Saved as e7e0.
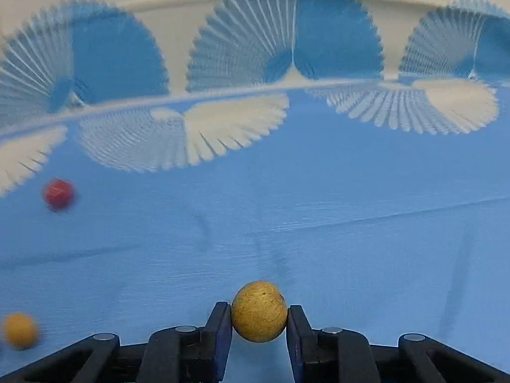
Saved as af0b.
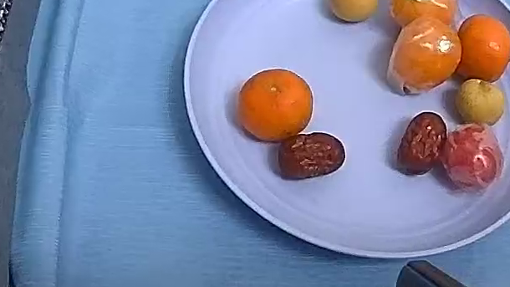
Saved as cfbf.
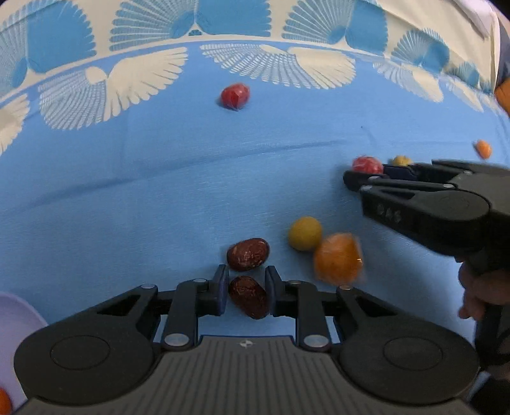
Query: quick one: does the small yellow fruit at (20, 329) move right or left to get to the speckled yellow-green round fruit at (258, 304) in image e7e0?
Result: Right.
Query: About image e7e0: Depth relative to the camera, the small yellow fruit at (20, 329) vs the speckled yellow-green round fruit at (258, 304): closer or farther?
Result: Farther.
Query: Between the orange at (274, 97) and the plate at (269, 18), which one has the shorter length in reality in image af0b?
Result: The orange.
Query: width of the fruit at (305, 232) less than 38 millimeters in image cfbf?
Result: Yes.
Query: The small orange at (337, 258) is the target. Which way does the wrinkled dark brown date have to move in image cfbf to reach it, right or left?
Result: Right.
